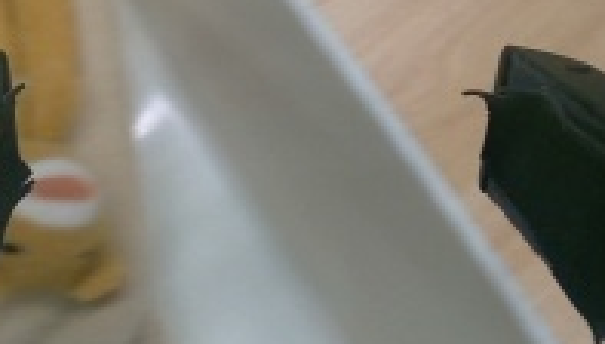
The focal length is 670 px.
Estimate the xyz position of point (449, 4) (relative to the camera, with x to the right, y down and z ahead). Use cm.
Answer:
(6.0, -7.0, 28.4)

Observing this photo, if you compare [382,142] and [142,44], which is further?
[142,44]

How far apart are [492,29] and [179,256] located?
0.522 ft

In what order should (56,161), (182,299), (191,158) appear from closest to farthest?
(56,161) → (182,299) → (191,158)

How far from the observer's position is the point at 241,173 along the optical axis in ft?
0.785

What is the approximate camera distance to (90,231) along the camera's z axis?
169mm

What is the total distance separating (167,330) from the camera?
0.695 ft

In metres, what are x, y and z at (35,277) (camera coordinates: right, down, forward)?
(-0.069, 0.027, 0.166)

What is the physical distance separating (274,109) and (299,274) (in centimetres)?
5.9

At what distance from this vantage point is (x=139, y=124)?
0.781 ft

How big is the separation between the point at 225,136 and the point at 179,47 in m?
0.041

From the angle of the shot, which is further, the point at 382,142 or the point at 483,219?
the point at 483,219

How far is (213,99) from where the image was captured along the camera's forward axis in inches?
9.81

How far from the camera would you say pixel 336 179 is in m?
0.229

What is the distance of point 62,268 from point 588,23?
0.773ft

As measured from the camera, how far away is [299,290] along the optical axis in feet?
0.748

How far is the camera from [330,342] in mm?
225

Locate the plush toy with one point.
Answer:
[26, 136]
